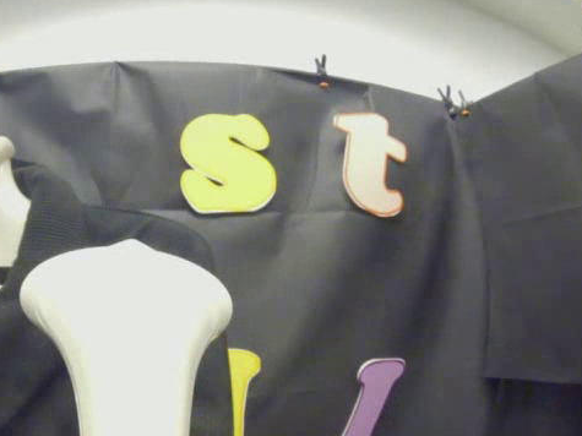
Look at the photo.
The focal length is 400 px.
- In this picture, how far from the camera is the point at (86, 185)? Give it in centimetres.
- The camera is 69.7 centimetres from the point at (86, 185).
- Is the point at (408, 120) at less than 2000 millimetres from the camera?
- yes
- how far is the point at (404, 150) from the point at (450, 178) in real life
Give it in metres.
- Just about 0.156 metres.
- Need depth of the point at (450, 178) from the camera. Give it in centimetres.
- The depth is 97.9 centimetres.
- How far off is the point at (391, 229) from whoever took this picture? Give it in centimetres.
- That's 87.0 centimetres.
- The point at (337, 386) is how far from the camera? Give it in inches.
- About 29.4 inches.
